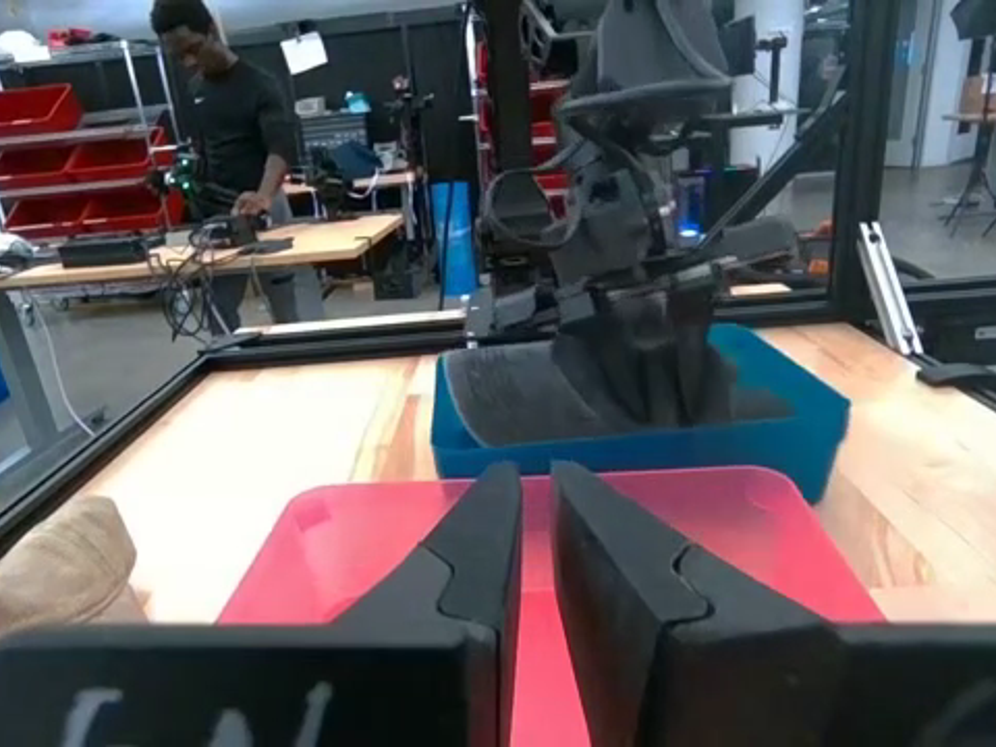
Is the pink tray at (349, 530) on the left or right of the gripper as seen in the photo? Reply in plain English.
For the pink tray at (349, 530), it's left.

What's the forward offset of the pink tray at (349, 530) from the fingertips along the tool axis, in centimetres? Reply in plain English.
Something like 21.3 cm.

which way in the cam pic up or down so the jaws face the pink tray at (349, 530)
Reply in plain English.
The answer is down.

